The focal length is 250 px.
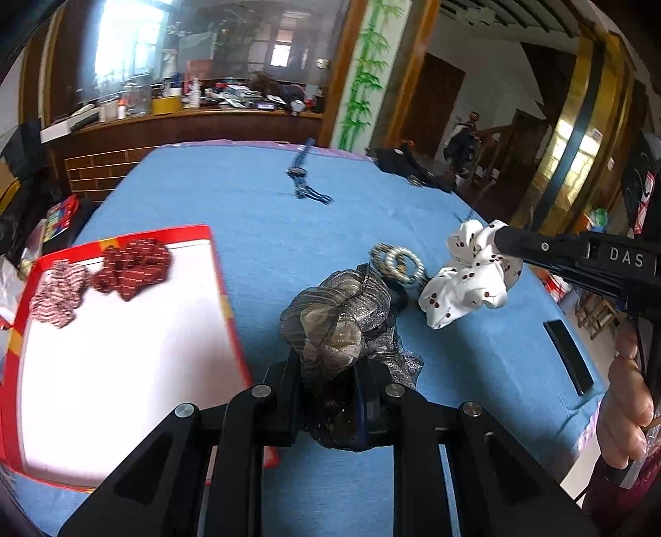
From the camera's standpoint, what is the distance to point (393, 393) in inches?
3.05

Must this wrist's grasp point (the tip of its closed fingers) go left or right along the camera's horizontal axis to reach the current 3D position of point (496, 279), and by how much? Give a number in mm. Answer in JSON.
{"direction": "right", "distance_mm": 107}

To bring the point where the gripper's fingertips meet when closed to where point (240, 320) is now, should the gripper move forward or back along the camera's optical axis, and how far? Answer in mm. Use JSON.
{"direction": "forward", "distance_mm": 105}

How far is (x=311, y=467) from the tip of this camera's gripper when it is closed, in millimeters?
113

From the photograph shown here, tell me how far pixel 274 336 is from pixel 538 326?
1.439ft

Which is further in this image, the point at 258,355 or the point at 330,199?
the point at 330,199

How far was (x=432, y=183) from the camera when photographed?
67.3 centimetres

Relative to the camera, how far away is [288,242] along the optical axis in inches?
13.40

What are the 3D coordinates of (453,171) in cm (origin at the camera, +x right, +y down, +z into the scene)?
(160.3, -134.7, 278.2)

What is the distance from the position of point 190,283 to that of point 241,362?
0.112 m

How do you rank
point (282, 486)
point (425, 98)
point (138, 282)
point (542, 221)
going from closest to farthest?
point (282, 486)
point (138, 282)
point (542, 221)
point (425, 98)

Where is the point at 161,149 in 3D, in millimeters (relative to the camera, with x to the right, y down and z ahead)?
(-454, -345, 515)

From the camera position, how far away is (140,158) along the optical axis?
63.3cm

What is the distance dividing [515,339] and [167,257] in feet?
1.548

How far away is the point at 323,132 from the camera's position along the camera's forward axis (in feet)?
2.627

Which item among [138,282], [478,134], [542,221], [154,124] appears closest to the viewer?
[138,282]

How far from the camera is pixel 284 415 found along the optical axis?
0.070 m

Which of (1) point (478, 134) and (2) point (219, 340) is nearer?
(2) point (219, 340)

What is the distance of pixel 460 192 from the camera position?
2.756 m

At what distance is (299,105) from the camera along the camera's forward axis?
0.654 metres

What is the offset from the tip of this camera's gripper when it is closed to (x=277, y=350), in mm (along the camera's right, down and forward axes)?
(-47, 33, 93)

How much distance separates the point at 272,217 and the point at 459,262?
28.1 centimetres

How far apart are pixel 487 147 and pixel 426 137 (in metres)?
1.842

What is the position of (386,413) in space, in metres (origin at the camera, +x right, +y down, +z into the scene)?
(0.019, 0.044, 0.073)

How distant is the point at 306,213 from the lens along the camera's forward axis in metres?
0.404

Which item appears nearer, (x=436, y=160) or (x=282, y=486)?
(x=282, y=486)

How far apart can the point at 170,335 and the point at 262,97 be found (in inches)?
32.13
